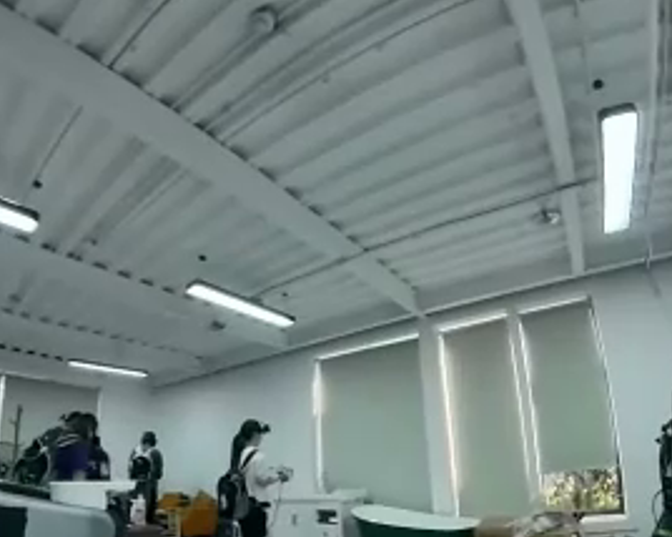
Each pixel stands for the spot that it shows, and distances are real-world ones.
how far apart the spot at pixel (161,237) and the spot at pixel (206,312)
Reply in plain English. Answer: My estimate is 1.41 meters.
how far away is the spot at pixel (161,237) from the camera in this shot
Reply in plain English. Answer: Depth: 3.42 meters.
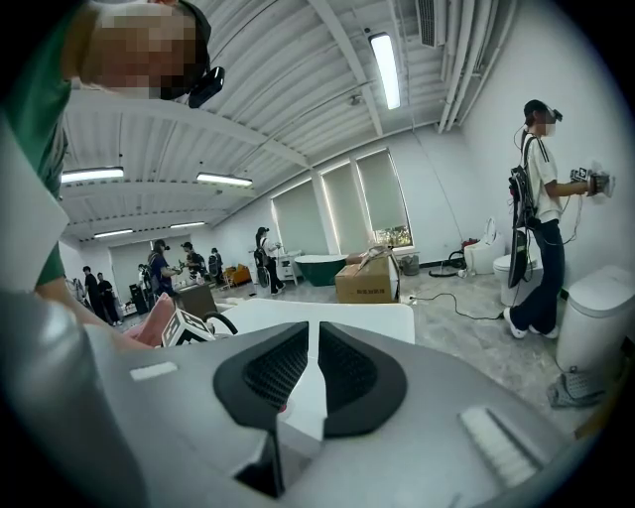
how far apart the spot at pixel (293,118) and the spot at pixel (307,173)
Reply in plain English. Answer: My estimate is 1.75 meters.
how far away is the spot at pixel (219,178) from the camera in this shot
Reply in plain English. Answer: Depth: 2.61 meters.
